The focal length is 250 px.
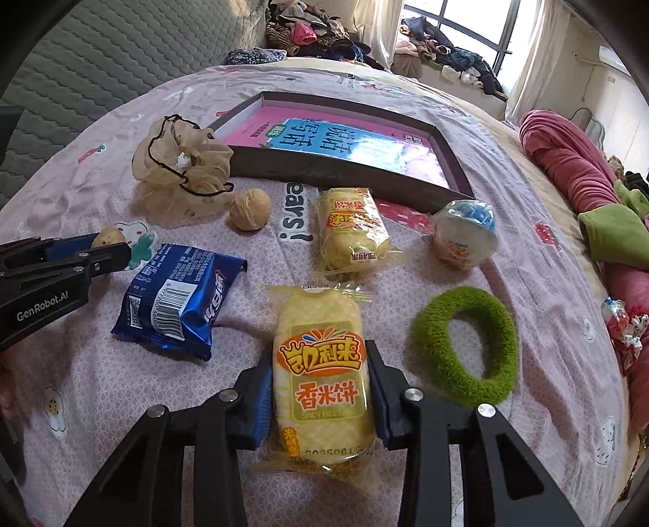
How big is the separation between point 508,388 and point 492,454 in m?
0.09

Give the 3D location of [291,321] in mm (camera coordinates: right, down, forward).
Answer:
(-14, 17, 109)

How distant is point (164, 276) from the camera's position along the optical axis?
123 mm

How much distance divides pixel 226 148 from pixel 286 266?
0.418ft

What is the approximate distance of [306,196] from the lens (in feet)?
0.72

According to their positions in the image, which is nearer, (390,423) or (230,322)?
(390,423)

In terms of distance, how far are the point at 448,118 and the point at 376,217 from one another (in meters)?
0.55

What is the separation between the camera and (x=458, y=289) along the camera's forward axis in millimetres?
140

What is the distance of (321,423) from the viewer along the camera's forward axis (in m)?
0.08

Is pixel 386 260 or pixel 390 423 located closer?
pixel 390 423

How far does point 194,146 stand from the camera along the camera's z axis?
0.579 feet

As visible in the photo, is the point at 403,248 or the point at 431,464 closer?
the point at 431,464

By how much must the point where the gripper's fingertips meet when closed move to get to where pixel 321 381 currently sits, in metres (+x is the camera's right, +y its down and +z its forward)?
(-0.001, 0.002, -0.038)

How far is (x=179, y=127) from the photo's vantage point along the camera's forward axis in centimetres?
16.7

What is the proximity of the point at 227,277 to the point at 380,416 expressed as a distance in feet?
0.37

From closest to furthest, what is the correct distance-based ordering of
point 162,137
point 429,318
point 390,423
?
point 390,423 < point 429,318 < point 162,137

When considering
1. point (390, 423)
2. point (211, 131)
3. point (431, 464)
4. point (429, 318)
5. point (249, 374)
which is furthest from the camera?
point (211, 131)

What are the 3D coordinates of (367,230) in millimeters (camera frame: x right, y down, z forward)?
(28, -33, 152)

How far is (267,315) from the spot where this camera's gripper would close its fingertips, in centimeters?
3.7

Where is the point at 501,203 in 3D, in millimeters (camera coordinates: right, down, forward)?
(251, -112, 268)

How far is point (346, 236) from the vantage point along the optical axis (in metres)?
0.15

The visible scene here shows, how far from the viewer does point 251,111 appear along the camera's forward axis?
312 millimetres

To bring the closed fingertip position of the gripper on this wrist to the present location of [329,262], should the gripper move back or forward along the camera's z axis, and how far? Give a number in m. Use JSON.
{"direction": "forward", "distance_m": 0.024}

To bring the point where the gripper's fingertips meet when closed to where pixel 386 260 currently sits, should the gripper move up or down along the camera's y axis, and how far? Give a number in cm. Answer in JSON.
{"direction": "up", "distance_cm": 5.0}

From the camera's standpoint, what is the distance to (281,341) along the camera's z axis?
0.10 meters

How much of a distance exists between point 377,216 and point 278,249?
0.238 ft

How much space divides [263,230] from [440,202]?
17.0 centimetres
